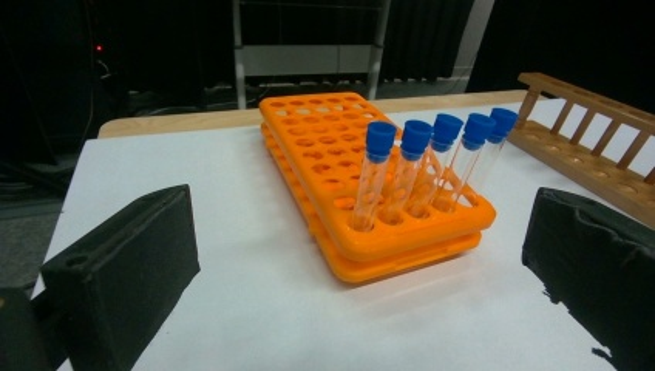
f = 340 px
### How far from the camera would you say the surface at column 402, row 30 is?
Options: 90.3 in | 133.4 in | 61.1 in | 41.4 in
90.3 in

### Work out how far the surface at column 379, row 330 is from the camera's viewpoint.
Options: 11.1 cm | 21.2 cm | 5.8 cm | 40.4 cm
21.2 cm

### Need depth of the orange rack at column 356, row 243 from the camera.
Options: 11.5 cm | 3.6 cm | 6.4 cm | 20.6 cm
20.6 cm

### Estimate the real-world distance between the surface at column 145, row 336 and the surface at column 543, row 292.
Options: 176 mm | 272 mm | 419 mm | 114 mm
272 mm

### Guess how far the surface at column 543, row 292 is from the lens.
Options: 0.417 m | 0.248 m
0.248 m

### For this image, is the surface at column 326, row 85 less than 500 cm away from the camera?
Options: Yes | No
Yes

